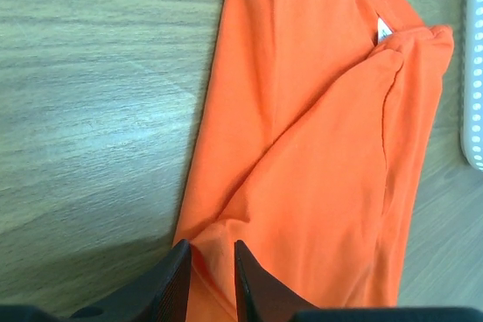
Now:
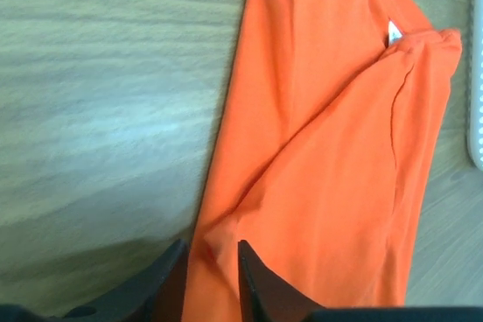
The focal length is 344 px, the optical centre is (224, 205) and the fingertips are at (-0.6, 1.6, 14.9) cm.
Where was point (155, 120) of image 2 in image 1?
[128, 127]
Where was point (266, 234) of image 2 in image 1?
[251, 238]
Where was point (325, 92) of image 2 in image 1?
[310, 92]
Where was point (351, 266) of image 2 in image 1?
[341, 268]
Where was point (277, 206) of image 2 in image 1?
[261, 211]
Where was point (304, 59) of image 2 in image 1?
[287, 60]
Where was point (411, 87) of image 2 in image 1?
[402, 86]
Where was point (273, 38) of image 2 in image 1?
[253, 38]
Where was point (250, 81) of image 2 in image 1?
[229, 84]
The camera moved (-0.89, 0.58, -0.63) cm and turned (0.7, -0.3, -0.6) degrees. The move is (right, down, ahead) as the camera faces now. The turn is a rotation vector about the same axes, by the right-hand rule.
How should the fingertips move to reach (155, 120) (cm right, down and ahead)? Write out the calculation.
In image 1: (128, 127)
Lens distortion: small
With the camera's turn undone = (128, 127) rotated by (-0.7, 0.3, 0.6) degrees = (131, 131)
Disparity in x = 131 - 155 = -24 px
Pixels from centre = 131 - 224 = -93 px
Depth = (focal length * move right - pixels from centre * move ahead) / disparity = (344 * (-0.89) - (-93) * (-0.63)) / (-24) = (-306.16 - 58.59) / (-24) = -364.75 / (-24) = 15.2 cm
Right of the camera = (x - centre x) * depth / focal length = (155 - 224) * 15.2 / 344 = -3.0 cm
Down from the camera = (y - centre y) * depth / focal length = (120 - 205) * 15.2 / 344 = -3.8 cm
From the fingertips = (right, down, depth) - fingertips = (-3.0, -3.8, 15.2) - (-0.6, 1.6, 14.9) = (-2.4, -5.4, 0.3) cm
Between the fingers? no
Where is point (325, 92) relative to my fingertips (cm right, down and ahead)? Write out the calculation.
In image 1: (310, 92)
Lens distortion: small, but the point shifts too little to triangulate reliably
Depth: about 20.7 cm
Right of the camera = (x - centre x) * depth / focal length = (325 - 224) * 20.7 / 344 = 6.1 cm
Down from the camera = (y - centre y) * depth / focal length = (92 - 205) * 20.7 / 344 = -6.8 cm
From the fingertips = (right, down, depth) - fingertips = (6.1, -6.8, 20.7) - (-0.6, 1.6, 14.9) = (6.7, -8.4, 5.8) cm
Between the fingers? no
